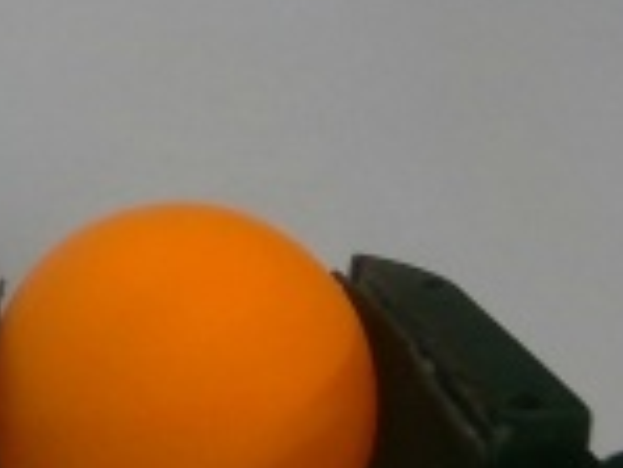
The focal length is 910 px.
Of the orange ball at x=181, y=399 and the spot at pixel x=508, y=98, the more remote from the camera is the spot at pixel x=508, y=98.
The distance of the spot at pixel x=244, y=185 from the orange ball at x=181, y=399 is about 7.3 inches.
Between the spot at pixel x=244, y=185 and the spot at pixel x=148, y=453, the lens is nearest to the spot at pixel x=148, y=453.
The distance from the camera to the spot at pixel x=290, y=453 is 2.9 inches.
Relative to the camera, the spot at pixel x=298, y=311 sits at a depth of 3.0 inches.
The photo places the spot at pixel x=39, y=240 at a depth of 8.3 inches.
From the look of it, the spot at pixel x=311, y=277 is 3.2 inches from the camera.
